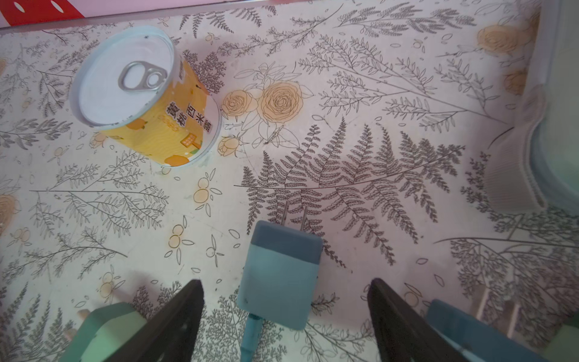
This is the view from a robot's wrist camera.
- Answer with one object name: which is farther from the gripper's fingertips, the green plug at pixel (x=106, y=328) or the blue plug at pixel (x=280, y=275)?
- the green plug
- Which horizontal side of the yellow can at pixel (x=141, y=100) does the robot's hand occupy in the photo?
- right
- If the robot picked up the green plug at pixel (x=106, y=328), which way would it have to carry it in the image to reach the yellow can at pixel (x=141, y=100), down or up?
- up
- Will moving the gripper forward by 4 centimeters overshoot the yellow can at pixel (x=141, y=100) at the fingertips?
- nope
